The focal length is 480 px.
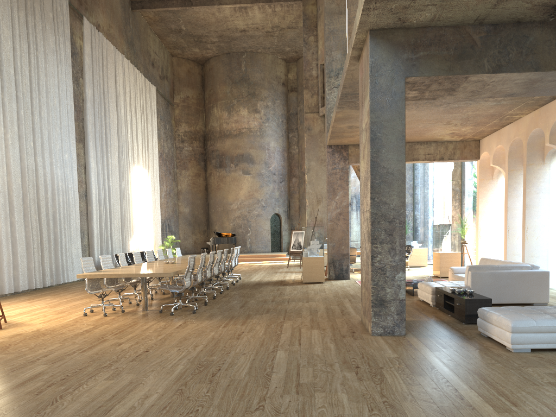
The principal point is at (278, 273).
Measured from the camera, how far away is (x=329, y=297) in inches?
395

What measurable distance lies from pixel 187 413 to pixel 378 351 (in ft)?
8.41

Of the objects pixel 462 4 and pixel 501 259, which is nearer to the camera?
pixel 462 4

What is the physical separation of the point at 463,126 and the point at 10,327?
10557mm

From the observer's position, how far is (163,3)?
20520 millimetres

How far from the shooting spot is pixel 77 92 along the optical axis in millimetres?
15574

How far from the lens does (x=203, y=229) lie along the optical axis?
28863mm

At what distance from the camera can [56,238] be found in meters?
13.7

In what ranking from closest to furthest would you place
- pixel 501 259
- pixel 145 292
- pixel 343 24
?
pixel 145 292 < pixel 343 24 < pixel 501 259

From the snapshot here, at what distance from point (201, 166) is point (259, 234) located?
554 cm

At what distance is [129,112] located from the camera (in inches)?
776

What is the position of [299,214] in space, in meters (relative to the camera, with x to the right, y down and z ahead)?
(1.34, -3.54, 28.97)

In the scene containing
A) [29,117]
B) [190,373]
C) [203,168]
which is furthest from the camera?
[203,168]

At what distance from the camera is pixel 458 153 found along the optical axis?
13.4 m

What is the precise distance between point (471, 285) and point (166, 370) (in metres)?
5.82

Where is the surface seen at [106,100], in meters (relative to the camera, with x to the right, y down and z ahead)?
(-6.23, -6.25, 17.30)

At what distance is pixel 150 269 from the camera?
876cm

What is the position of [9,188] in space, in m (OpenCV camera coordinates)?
(-6.53, -2.07, 11.61)

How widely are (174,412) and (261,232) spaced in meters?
24.1

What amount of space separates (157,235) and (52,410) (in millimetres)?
19928

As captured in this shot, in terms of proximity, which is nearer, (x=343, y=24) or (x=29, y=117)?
(x=29, y=117)

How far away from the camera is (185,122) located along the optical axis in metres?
27.6

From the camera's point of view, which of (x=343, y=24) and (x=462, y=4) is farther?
(x=343, y=24)
